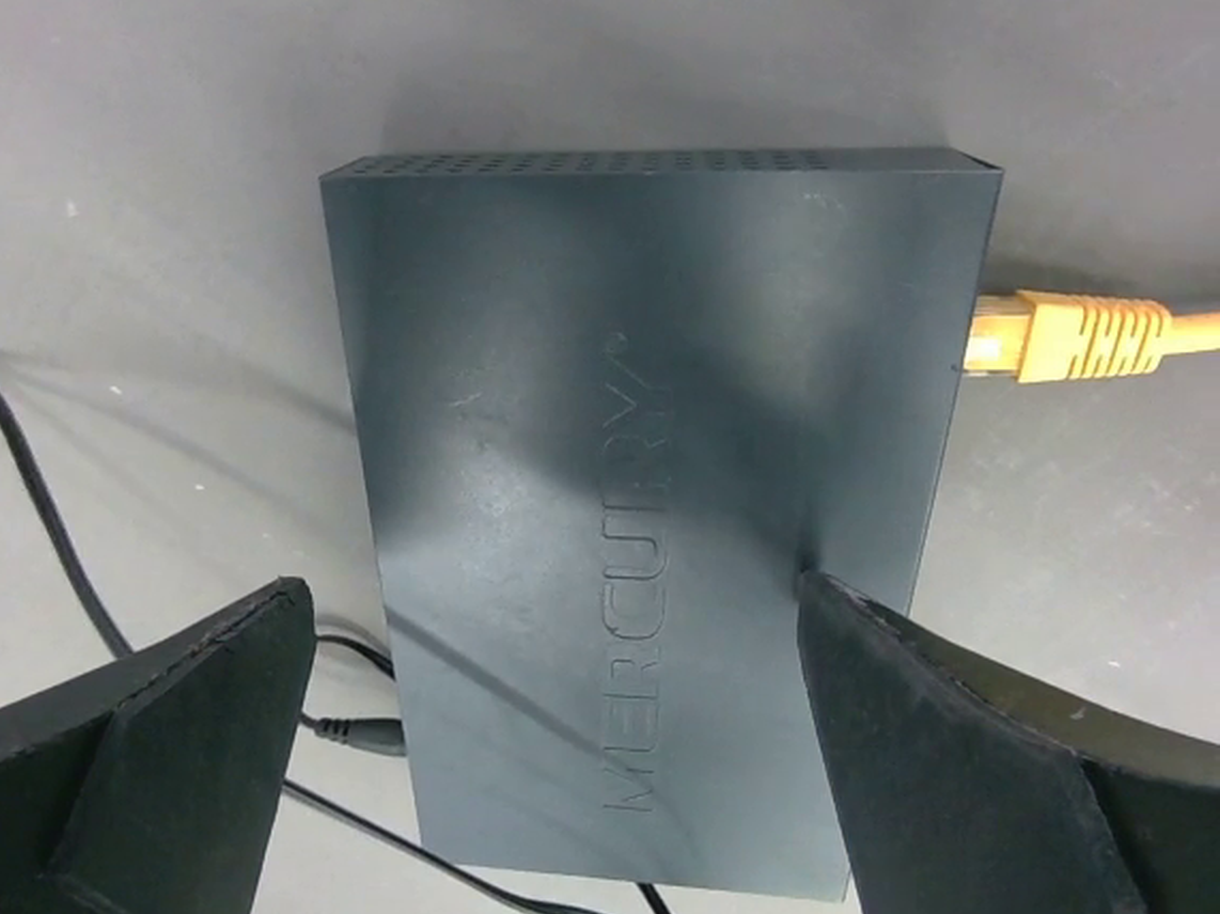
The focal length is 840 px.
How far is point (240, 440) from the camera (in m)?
0.186
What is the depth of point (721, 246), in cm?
12.5
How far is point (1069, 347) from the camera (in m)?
0.134
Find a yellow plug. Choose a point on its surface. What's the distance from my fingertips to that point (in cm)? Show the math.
Where the fingertips would meet: pixel (552, 598), depth ≈ 14.9 cm
Yellow plug: pixel (1041, 338), depth ≈ 13.3 cm
Ahead = object depth − fingertip depth = 13.3 − 14.9 = -1.6 cm
Right of the fingertips ≈ 7.9 cm
Down from the fingertips ≈ -4.4 cm
Distance = √(ahead² + right² + down²) = √((-1.6)² + 7.9² + (-4.4)²) = 9.2 cm
